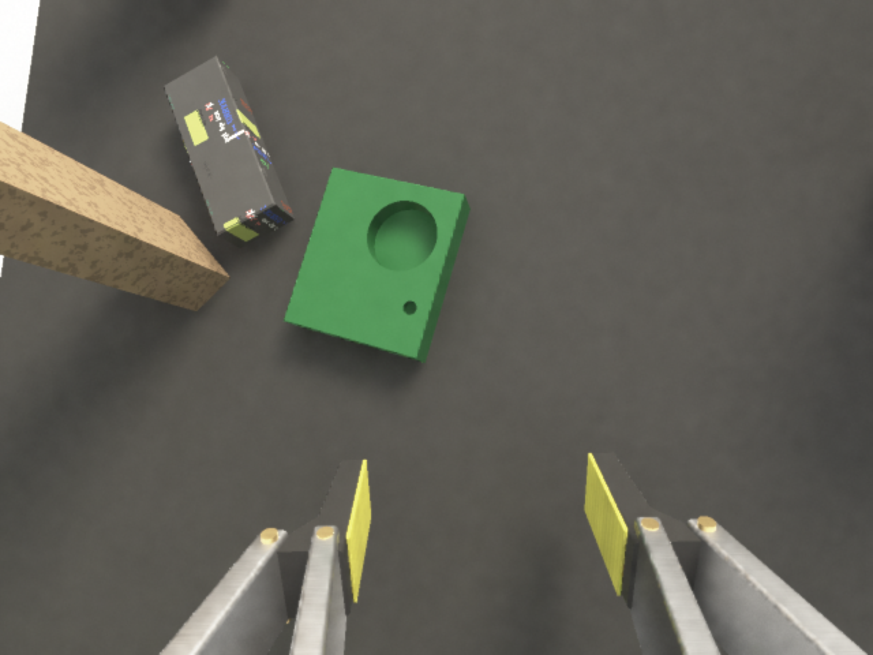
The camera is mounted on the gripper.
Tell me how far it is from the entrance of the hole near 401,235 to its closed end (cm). 1.1
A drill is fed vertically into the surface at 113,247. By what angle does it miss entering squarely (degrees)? 90
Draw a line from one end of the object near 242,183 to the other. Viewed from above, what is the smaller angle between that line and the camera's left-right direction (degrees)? 66
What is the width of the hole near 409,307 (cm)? 0.6
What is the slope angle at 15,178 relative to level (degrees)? 90
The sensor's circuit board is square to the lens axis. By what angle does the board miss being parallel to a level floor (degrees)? 15
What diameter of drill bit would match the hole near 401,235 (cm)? 3.1
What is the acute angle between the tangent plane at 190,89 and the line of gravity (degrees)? 90
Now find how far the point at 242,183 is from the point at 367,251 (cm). 6.9
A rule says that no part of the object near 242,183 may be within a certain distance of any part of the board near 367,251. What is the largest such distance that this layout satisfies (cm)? 1.9
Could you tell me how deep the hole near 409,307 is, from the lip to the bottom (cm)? 0.4
